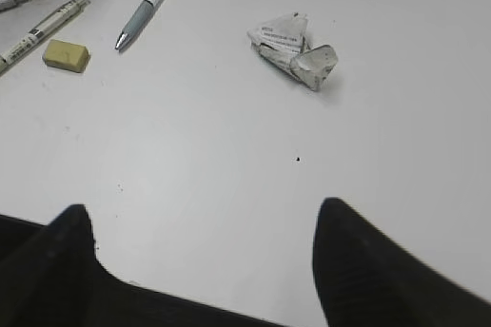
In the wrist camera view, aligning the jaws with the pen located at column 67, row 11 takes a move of 11.6 centimetres to the left and 0.4 centimetres up.
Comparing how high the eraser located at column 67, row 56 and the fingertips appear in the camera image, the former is higher.
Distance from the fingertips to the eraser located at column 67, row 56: 30.9 centimetres.
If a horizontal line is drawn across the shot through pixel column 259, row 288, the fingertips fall above it.
